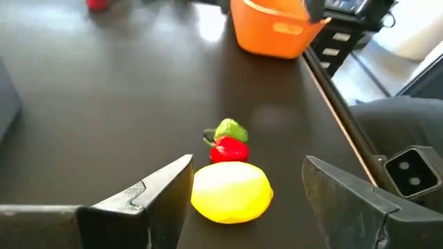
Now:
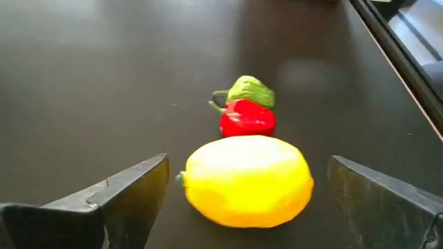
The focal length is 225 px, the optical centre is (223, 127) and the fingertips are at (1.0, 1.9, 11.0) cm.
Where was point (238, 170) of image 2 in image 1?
[225, 184]
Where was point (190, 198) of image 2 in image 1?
[193, 203]
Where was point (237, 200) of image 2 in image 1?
[224, 202]
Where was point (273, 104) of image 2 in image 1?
[247, 140]
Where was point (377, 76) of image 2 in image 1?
[321, 117]
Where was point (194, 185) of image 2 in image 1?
[195, 194]
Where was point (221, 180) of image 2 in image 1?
[214, 190]
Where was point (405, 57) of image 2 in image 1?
[341, 103]
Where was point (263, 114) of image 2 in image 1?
[240, 147]
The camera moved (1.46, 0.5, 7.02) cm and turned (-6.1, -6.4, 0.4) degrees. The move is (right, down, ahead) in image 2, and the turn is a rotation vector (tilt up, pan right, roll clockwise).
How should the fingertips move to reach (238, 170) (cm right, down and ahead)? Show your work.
In image 1: (225, 184)
Lens distortion: small
Without the rotation = (225, 184) rotated by (6.1, 6.4, -0.4) degrees = (250, 159)
Parallax in x = 250 - 238 = 12 px
Pixels from centre = 250 - 223 = 27 px
Depth = (focal length × move right - pixels from centre × move ahead) / parallax = (225 × 1.46 - 27 × 7.02) / 12 = (328.5 - 189.54) / 12 = 138.96 / 12 = 11.6 cm
Right of the camera = (x - centre x) × depth / focal length = (238 - 223) × 11.6 / 225 = 0.8 cm
Down from the camera = (y - centre y) × depth / focal length = (170 - 127) × 11.6 / 225 = 2.2 cm
From the fingertips = (right, down, depth) - fingertips = (0.8, 2.2, 11.6) - (1.0, 1.9, 11.0) = (-0.2, 0.3, 0.6) cm
Between the fingers? yes
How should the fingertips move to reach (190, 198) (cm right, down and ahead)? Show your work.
In image 1: (193, 203)
Lens distortion: small
Without the rotation = (193, 203) rotated by (6.1, 6.4, -0.4) degrees = (219, 177)
Parallax in x = 219 - 190 = 29 px
Pixels from centre = 219 - 223 = -4 px
Depth = (focal length × move right - pixels from centre × move ahead) / parallax = (225 × 1.46 - (-4) × 7.02) / 29 = (328.5 - (-28.08)) / 29 = 356.58 / 29 = 12.3 cm
Right of the camera = (x - centre x) × depth / focal length = (190 - 223) × 12.3 / 225 = -1.8 cm
Down from the camera = (y - centre y) × depth / focal length = (198 - 127) × 12.3 / 225 = 3.9 cm
From the fingertips = (right, down, depth) - fingertips = (-1.8, 3.9, 12.3) - (1.0, 1.9, 11.0) = (-2.8, 2.0, 1.3) cm
Between the fingers? no
